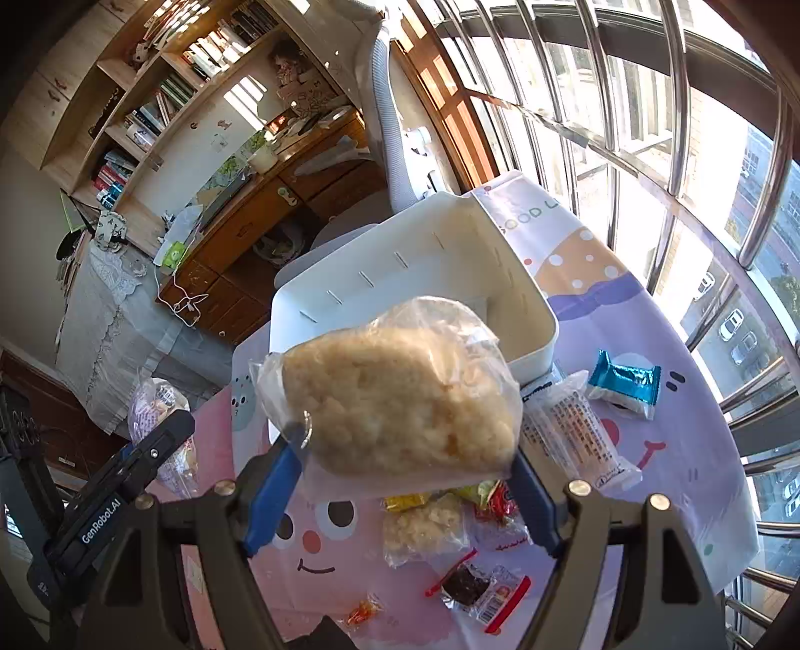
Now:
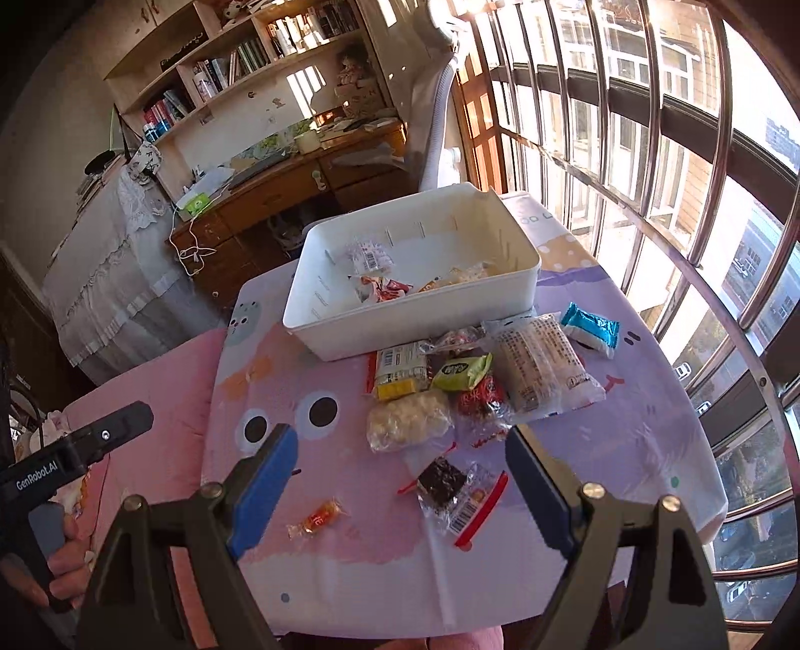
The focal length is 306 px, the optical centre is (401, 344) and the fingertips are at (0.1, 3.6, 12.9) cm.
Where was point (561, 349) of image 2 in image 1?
[589, 443]
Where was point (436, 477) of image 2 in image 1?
[459, 585]
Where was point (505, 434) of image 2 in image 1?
[526, 540]
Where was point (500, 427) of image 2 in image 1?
[520, 535]
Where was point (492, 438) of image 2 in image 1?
[513, 545]
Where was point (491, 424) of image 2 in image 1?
[510, 532]
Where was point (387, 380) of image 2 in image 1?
[395, 490]
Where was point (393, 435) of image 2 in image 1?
[409, 550]
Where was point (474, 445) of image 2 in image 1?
[496, 549]
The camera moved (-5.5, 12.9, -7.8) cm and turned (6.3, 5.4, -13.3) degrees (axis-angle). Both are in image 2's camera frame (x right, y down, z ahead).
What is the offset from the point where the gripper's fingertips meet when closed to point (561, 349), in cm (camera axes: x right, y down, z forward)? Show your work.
In image 1: (589, 443)
Lens distortion: too large to triangulate
Estimated depth: about 28.5 cm
Right of the camera: about 16.5 cm
Down from the camera: about 0.6 cm
Offset = (right, down, depth) - fingertips = (16.5, 0.6, 28.5) - (0.1, 3.6, 12.9) = (16.4, -3.0, 15.6) cm
Would closing now pinch that exact spot? no
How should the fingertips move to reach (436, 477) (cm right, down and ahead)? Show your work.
In image 1: (459, 585)
Lens distortion: too large to triangulate
Estimated depth: about 27.6 cm
Right of the camera: about 3.4 cm
Down from the camera: about 12.9 cm
Offset = (right, down, depth) - fingertips = (3.4, 12.9, 27.6) - (0.1, 3.6, 12.9) = (3.3, 9.3, 14.7) cm
Would closing now pinch that exact spot? no
